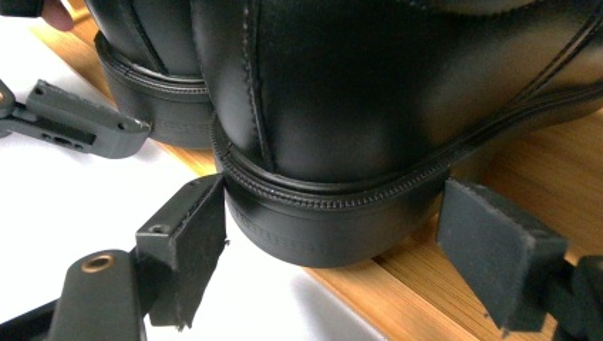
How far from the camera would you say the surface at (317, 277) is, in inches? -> Looks like 5.2 in.
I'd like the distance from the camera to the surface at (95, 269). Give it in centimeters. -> The depth is 5.8 cm.
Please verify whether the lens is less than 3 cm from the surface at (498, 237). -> No
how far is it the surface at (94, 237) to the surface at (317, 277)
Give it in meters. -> approx 0.112 m
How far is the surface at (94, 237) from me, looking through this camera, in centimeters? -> Close to 15.2 cm.
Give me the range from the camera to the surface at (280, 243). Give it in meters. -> Roughly 0.091 m.
